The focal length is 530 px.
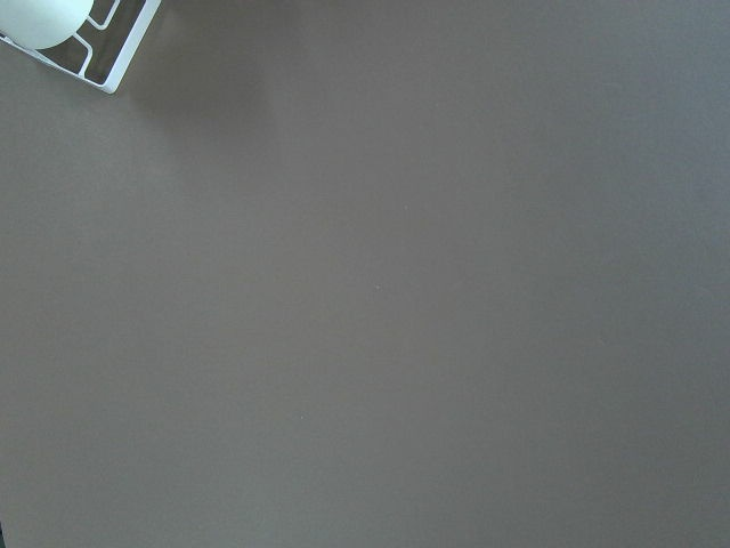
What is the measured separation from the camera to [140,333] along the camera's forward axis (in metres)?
0.417

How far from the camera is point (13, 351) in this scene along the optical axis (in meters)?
0.429

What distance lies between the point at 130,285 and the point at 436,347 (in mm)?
245

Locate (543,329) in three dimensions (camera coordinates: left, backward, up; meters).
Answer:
(-0.128, -0.382, -0.038)

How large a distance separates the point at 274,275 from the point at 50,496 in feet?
0.816

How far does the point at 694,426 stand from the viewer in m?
0.365

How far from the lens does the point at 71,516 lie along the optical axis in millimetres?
413

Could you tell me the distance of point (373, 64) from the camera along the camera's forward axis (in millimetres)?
411

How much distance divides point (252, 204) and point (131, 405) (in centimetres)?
18.3

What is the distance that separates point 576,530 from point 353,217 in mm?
274

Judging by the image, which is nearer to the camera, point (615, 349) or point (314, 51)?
point (615, 349)

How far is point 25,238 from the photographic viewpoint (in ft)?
1.429

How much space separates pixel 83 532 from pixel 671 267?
1.583ft

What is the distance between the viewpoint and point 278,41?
42.2 centimetres

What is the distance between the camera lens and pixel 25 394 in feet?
1.395

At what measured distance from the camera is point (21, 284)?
43.3cm

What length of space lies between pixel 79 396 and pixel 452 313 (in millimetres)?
300

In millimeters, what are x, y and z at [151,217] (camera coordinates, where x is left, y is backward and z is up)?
(171, -424, 48)

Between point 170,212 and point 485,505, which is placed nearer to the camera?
point 485,505

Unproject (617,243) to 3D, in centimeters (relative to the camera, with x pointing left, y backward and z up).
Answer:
(-18.1, -38.0, 2.4)
